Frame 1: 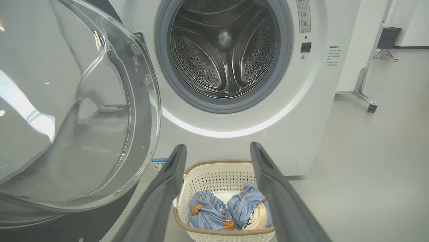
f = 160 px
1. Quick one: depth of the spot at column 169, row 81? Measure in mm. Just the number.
476
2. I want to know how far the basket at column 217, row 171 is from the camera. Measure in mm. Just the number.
593
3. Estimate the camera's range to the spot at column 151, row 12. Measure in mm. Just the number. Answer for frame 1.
373
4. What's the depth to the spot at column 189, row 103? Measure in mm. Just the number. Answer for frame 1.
514
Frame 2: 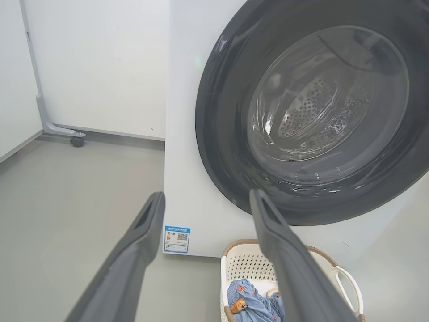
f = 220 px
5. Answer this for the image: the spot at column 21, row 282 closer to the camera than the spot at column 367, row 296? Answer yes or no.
yes
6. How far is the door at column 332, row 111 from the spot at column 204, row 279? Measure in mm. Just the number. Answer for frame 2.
537
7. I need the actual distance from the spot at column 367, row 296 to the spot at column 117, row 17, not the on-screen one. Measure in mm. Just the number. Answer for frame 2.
1269
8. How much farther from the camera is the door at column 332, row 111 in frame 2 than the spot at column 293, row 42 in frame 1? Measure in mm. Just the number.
78
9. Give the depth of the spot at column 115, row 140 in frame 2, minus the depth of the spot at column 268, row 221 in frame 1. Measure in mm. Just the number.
698
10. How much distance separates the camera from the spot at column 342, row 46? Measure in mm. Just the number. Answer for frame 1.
382
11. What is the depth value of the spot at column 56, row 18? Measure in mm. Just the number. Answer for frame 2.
811
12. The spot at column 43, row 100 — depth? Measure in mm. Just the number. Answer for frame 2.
961
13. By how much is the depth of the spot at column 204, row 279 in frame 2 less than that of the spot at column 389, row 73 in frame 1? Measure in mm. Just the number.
925
